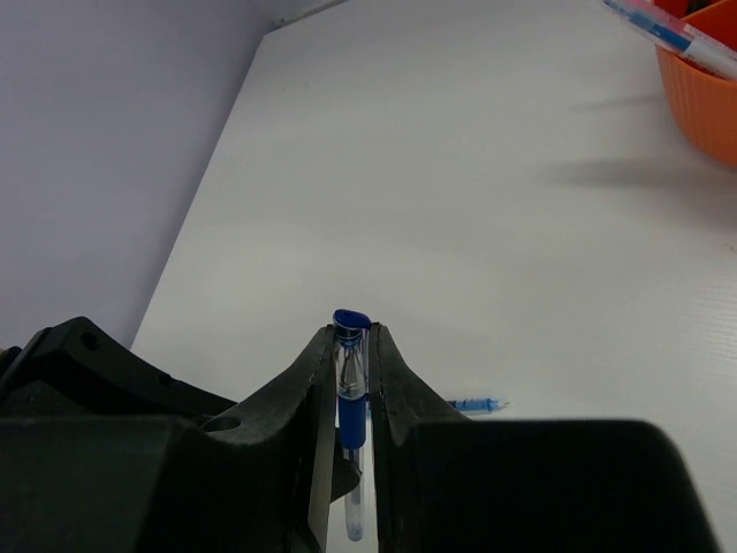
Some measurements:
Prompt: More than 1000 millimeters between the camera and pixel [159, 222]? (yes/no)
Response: No.

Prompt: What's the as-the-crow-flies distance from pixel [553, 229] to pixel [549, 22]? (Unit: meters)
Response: 0.201

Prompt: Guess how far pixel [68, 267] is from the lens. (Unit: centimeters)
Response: 61.5

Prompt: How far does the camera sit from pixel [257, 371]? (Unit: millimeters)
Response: 471

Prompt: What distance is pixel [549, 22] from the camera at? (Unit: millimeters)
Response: 393

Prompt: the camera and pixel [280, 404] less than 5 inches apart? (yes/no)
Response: Yes.

